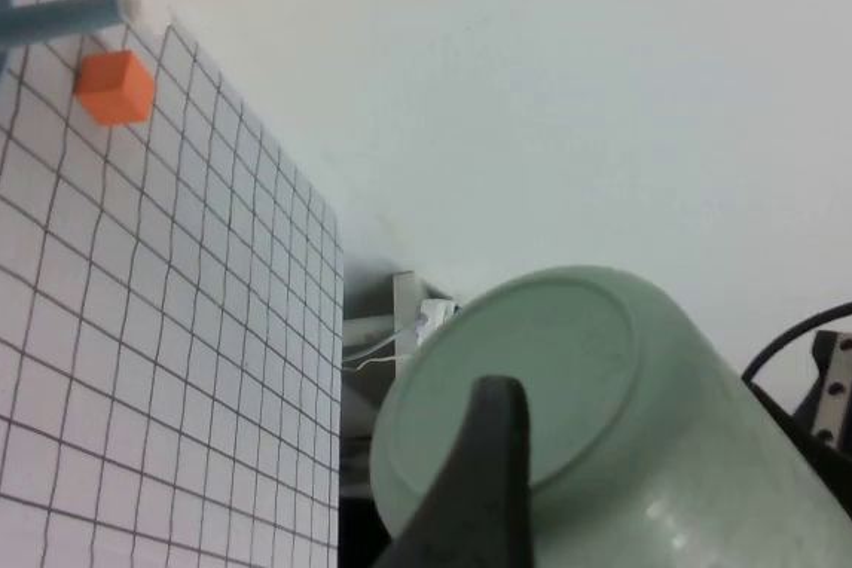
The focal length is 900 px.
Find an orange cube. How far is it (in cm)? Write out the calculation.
Location: (115, 88)
Endpoints: (113, 51), (113, 125)
Size in the image = 125 - 51 = 74 px
True size ≈ 3.3 cm
Depth = focal length · true size / size in the image = 900 · 3.3 / 74 = 40.1 cm
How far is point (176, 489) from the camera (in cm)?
42.7
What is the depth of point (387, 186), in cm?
68.9
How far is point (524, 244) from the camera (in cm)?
76.1
